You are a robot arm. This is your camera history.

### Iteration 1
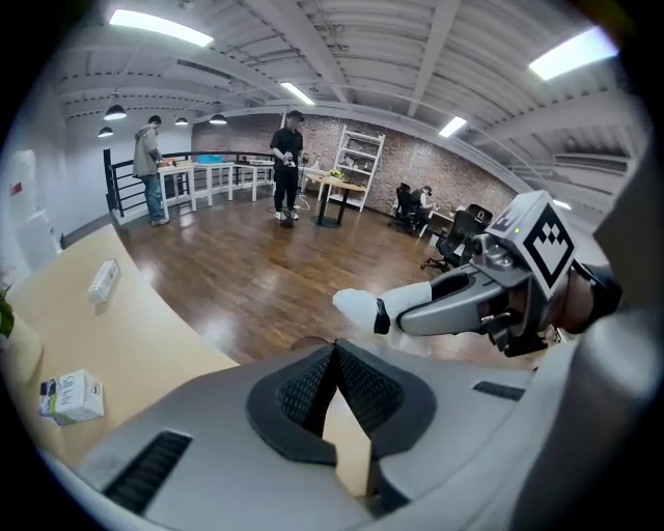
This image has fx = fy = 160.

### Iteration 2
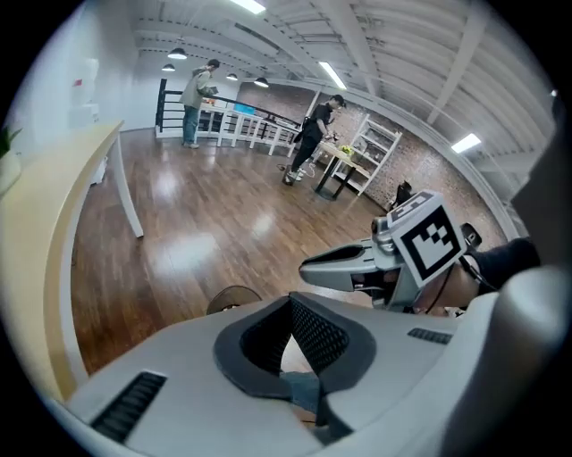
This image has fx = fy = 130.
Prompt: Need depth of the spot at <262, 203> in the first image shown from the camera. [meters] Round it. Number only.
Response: 2.9

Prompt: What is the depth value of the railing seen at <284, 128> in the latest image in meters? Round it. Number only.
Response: 2.6

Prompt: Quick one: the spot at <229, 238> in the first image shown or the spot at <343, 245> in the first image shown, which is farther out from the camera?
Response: spot at <343, 245> in the first image shown

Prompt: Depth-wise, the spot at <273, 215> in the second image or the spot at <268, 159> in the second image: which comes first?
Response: spot at <273, 215> in the second image

